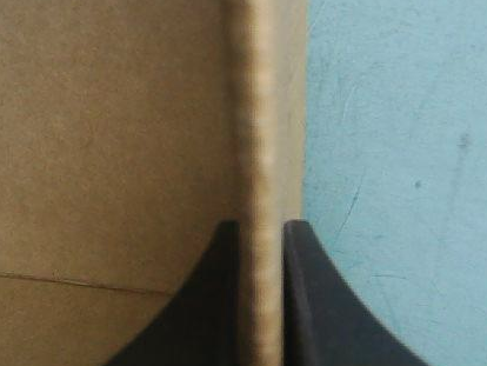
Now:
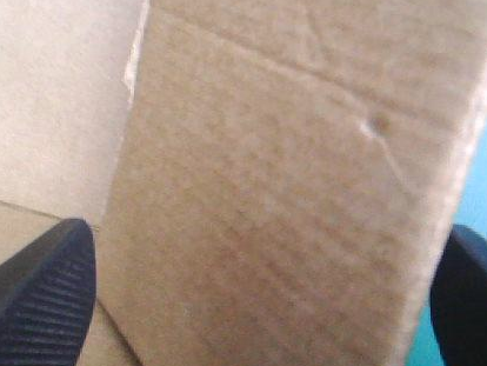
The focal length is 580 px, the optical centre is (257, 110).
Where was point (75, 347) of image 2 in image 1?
on the gripper
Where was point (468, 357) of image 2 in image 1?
on the gripper
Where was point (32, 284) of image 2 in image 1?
on the gripper
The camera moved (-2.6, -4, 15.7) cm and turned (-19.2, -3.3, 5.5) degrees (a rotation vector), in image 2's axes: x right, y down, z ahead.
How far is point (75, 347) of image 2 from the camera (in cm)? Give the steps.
In image 1: it moves with the camera, so can't triangulate
Estimated depth ~ 11.1 cm
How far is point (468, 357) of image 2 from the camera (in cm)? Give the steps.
In image 1: it moves with the camera, so can't triangulate
Estimated depth ~ 10.4 cm
